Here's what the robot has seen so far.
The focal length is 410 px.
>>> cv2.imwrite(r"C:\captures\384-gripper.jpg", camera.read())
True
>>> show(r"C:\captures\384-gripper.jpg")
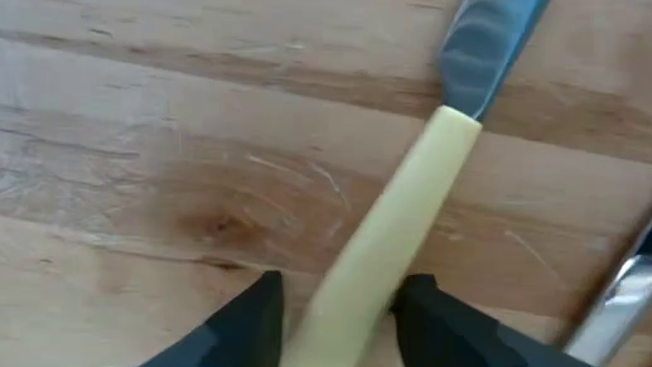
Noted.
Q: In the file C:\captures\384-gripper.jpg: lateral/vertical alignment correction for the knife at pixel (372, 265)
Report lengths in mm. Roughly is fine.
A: I'd say 6 millimetres to the right and 14 millimetres up.
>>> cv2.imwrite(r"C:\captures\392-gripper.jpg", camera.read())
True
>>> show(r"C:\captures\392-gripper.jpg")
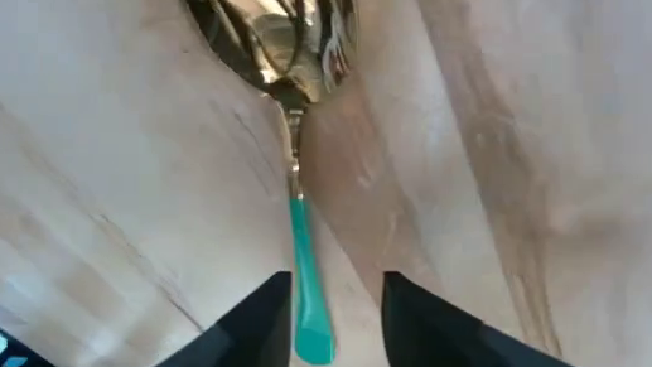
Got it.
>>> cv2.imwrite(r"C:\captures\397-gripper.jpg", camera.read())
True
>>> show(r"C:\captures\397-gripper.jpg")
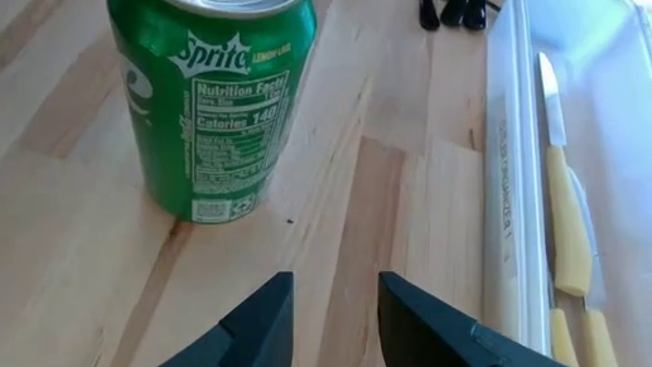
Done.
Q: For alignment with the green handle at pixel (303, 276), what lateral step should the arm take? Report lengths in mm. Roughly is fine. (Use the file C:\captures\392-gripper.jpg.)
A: 9 millimetres to the left, roughly.
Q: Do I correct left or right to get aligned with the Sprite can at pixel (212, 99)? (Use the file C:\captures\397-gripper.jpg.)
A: I'd say left.
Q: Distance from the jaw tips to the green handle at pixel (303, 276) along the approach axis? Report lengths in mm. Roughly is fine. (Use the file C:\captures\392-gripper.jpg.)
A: Close to 28 millimetres.
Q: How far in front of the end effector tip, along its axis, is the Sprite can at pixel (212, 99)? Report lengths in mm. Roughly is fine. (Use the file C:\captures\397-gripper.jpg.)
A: 33 millimetres.
